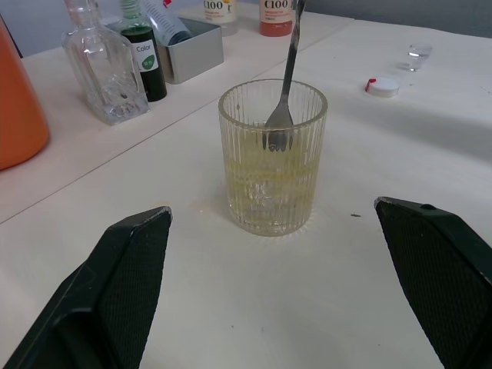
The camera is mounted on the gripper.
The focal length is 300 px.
> Picture the camera frozen in place: which way must the green bottle located at (135, 27) move to reach the horizontal centre of the image?
Right.
> Is the width of the white cap located at (380, 86) small enough for fingers that open to 0.9 inches?
Nope.
> Direction check: does moving the green bottle located at (135, 27) to the white cap located at (380, 86) mean going left or right in the image?
Right.
